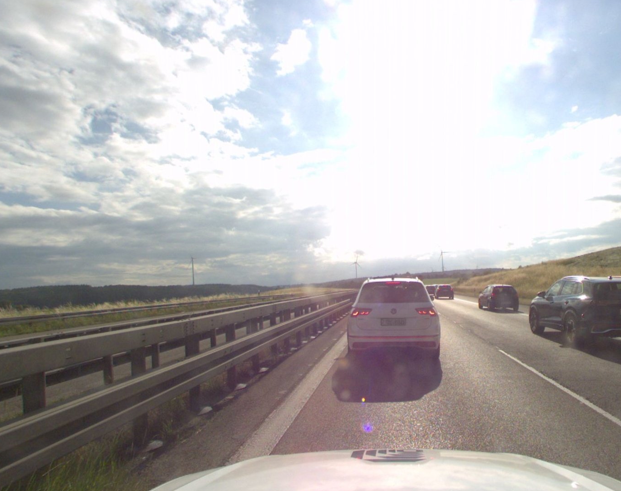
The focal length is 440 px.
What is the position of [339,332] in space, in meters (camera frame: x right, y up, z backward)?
(1.01, -2.73, -13.85)

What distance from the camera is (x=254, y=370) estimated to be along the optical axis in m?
8.49

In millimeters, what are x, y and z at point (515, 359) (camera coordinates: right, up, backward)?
(4033, -2191, -7967)

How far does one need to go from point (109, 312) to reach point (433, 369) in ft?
79.4

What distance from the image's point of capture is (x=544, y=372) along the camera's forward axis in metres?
6.55

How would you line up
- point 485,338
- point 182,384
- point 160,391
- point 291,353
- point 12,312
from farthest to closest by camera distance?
point 12,312
point 485,338
point 291,353
point 182,384
point 160,391

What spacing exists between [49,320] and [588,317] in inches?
926

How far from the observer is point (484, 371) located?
6966 millimetres

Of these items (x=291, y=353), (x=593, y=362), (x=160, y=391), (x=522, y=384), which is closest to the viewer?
(x=160, y=391)

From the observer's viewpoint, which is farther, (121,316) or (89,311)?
(121,316)

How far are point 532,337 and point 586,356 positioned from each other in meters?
3.09

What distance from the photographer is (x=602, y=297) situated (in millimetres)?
8573

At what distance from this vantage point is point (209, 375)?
541cm

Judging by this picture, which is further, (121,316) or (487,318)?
(121,316)

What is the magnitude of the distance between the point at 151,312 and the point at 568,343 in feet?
91.4

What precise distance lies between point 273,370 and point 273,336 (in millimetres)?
616

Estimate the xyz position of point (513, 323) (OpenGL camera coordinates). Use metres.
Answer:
(7.49, -2.79, -15.06)

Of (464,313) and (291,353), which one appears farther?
(464,313)

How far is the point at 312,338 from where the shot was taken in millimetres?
13466

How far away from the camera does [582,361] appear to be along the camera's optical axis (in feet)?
24.5

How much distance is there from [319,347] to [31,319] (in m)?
17.3

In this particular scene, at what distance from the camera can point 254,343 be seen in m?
7.33

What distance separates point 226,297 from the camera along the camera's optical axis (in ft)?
151
